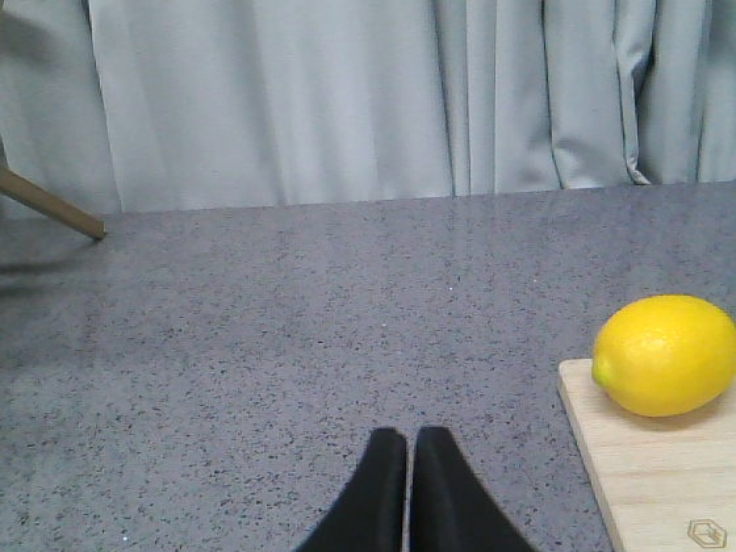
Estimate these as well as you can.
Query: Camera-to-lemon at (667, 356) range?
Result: around 13.4 inches
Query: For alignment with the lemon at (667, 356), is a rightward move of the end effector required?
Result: yep
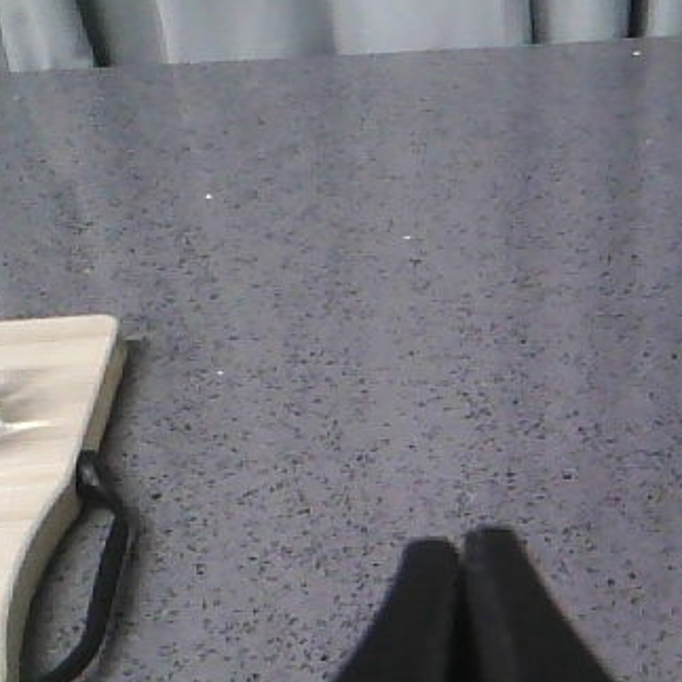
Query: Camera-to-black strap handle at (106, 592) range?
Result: around 12.8 inches
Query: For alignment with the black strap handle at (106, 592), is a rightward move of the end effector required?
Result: nope
